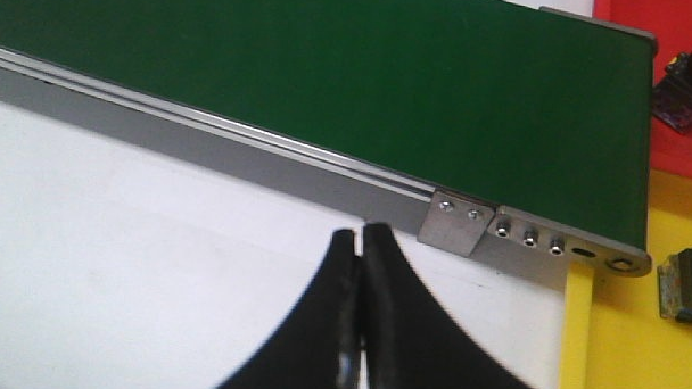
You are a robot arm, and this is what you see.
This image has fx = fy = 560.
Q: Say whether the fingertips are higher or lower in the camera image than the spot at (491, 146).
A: lower
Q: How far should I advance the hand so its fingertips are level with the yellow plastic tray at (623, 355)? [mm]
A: 155
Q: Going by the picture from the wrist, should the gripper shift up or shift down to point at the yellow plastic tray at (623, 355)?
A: down
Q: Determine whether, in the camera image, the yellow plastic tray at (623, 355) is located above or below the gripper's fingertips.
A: below
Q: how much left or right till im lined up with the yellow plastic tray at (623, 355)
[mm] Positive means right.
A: 146
